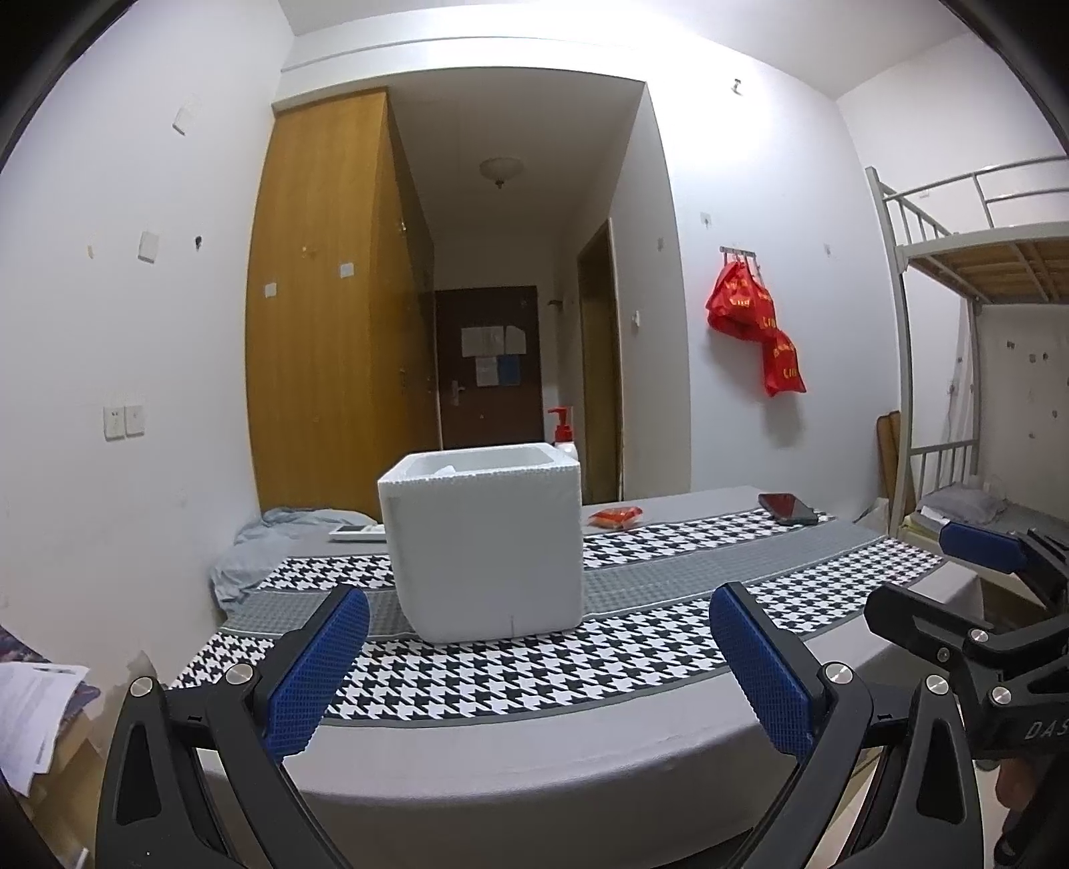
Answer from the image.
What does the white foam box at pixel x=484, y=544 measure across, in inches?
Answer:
6.6 in
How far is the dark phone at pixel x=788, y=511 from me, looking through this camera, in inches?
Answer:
24.3 in
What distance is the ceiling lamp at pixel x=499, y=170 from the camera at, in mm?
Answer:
2300 mm
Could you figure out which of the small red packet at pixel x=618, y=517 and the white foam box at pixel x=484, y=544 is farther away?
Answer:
The small red packet
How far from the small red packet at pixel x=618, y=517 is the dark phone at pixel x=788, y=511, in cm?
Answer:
30.8 cm
